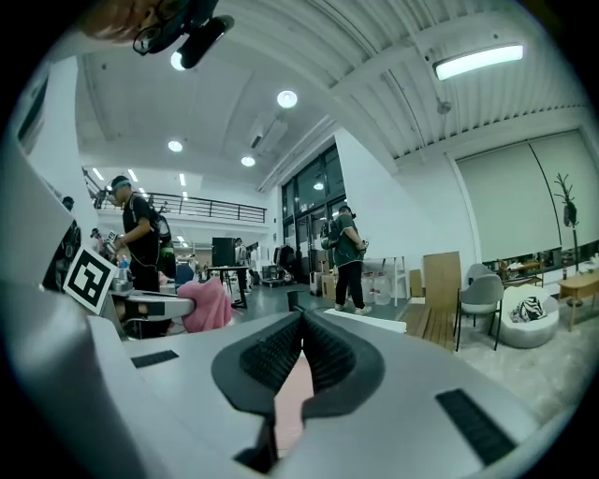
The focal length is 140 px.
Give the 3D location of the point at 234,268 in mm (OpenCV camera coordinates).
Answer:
(-1131, 425, 2188)

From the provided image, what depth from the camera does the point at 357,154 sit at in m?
3.118

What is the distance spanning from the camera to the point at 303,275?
16.056 ft

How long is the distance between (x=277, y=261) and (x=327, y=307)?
309.0 cm

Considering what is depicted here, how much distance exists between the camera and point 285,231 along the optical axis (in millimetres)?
5910

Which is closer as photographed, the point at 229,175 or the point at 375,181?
the point at 375,181

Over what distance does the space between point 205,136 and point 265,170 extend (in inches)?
113.30

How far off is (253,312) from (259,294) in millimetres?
1440

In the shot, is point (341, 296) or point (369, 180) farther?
point (369, 180)

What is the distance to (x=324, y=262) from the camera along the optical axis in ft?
11.424

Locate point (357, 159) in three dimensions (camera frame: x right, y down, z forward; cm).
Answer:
(136.4, -208.7, 311.2)

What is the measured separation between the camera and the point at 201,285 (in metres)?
0.217

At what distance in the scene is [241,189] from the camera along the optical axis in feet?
20.292

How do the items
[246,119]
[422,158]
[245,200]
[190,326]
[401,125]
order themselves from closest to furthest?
1. [190,326]
2. [401,125]
3. [422,158]
4. [246,119]
5. [245,200]

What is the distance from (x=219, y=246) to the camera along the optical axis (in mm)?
2131

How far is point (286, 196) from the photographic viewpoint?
601.9cm

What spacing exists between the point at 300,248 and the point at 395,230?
10.684ft

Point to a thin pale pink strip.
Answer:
[292, 393]
